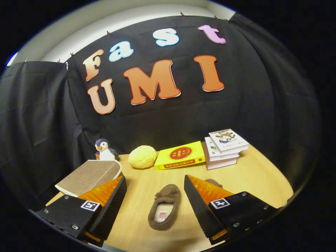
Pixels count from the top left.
Along the optical axis, the surface at [197, 139] is offset behind the brown slipper at [164, 207] by 51.1 cm.
Of the surface at [63, 124] and the surface at [235, 144], the camera is closer to the surface at [235, 144].
Seen from the camera, the surface at [84, 85] lies further off than the surface at [129, 189] by about 37.3 cm.
Weighing the surface at [86, 59] against the surface at [185, 195] for camera distance, the nearer is the surface at [185, 195].
Seen from the camera, the closed storage box at [88, 176] lies at a depth of 31.5 cm.
The distance of the closed storage box at [88, 176] from the surface at [86, 59] is about 115.4 cm.
